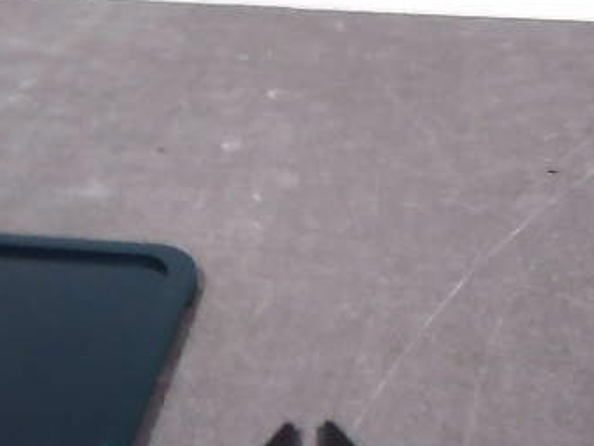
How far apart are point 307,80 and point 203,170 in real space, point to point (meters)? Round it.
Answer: 0.15 meters
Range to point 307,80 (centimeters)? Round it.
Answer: 57 centimeters
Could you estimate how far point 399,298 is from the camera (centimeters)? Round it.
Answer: 35 centimeters
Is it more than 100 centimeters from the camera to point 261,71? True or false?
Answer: False
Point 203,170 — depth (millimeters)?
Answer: 450 millimeters
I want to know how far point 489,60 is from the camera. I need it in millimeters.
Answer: 610 millimeters
